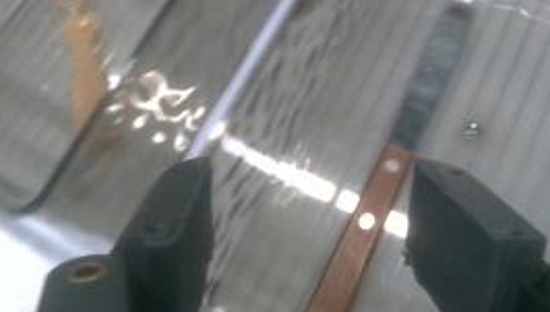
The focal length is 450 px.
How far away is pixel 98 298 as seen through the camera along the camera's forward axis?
6.1cm

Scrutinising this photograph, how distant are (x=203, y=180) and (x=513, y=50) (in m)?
0.193

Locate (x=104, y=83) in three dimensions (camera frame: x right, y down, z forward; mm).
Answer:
(-93, -39, 244)

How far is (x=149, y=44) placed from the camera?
0.527ft

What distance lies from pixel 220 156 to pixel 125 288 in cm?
9.1

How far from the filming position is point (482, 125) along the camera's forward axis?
0.211 m

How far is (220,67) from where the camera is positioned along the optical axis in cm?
21.8

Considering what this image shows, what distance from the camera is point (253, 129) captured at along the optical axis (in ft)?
0.556

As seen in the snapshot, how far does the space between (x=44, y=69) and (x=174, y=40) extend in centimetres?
12.3

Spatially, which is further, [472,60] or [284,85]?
[472,60]

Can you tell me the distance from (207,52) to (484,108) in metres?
0.132

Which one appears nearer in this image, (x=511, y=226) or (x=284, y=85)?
(x=511, y=226)

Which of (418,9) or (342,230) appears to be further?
(418,9)

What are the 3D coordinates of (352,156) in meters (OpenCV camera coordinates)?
(0.037, 0.000, 0.214)

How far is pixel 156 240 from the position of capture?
7.0cm

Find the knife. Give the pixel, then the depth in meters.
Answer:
(369, 244), 0.199 meters

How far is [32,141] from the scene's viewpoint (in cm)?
24.0

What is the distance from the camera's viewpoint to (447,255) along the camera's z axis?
0.275ft
